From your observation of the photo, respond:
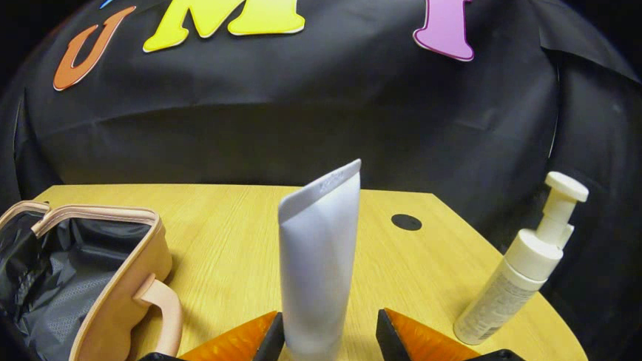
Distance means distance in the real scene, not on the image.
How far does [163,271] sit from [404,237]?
30.7cm

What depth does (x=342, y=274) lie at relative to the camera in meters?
0.092

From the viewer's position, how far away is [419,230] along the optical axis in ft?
1.098

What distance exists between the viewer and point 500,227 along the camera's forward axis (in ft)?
1.702

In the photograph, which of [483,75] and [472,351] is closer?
[472,351]

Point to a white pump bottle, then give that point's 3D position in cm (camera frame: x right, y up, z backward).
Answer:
(518, 277), at (12.5, -6.4, -9.5)

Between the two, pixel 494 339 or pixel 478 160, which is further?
pixel 478 160

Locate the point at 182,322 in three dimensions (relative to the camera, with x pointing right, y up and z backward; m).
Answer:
(-0.087, -0.092, -0.097)

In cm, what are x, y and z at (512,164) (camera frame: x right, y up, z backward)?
(47.6, 6.9, -44.7)

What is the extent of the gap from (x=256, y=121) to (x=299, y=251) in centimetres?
37.0

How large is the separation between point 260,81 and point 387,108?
23.7 centimetres

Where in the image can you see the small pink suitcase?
(108, 292)

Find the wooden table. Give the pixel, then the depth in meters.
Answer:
(226, 233), 0.294 meters

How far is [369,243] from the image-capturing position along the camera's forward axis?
0.972ft

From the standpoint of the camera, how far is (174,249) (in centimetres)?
24.4

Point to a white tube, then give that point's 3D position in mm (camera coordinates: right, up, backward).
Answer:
(316, 270), at (-2, -40, -85)

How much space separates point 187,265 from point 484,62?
0.678 m

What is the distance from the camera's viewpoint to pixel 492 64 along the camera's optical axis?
0.367 metres

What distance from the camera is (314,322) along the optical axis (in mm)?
93

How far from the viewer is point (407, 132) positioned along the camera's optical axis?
0.432 meters

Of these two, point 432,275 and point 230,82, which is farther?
point 230,82
